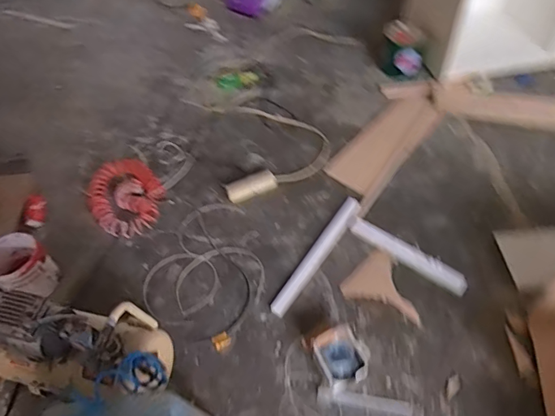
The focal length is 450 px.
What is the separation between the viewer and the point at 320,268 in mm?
1651

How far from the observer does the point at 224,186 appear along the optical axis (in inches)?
74.92

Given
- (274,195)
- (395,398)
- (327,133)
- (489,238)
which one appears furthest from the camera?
(327,133)

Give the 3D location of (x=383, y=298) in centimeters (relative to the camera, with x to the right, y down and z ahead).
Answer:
(36.6, 31.0, 156.1)

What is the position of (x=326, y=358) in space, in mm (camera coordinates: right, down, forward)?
(148, 458, 1378)

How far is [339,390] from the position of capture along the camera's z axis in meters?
1.34

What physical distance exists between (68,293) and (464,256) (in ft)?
4.93

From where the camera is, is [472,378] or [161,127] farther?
[161,127]

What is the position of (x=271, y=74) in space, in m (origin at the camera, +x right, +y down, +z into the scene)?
(-0.030, -0.709, 2.412)

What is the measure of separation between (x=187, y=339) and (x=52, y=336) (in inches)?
18.80

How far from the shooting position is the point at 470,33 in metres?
2.13

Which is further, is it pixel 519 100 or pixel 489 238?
pixel 519 100

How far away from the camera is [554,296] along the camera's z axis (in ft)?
4.57

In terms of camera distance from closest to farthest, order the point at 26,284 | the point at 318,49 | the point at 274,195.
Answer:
the point at 26,284 < the point at 274,195 < the point at 318,49

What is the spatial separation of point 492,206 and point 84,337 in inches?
58.96

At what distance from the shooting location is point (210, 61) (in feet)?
8.34

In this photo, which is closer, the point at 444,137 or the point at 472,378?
the point at 472,378

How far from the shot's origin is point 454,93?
2.24 m

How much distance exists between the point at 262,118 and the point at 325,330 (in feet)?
3.67

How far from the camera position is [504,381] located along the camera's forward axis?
53.80 inches

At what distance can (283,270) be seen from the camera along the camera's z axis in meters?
1.64

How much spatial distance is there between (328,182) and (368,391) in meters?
0.87

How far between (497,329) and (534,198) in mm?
842
